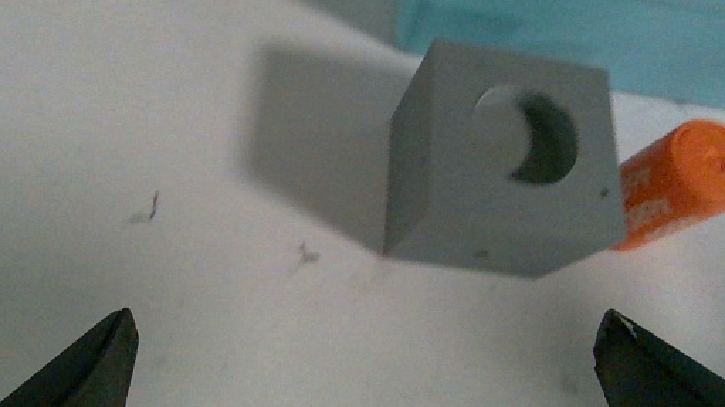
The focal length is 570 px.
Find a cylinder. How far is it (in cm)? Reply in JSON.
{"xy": [683, 183], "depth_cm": 26.6}
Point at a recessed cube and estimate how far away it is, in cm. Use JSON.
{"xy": [502, 159], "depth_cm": 26.7}
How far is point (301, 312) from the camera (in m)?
0.300
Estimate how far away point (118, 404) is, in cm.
9.3
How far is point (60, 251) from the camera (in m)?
0.298
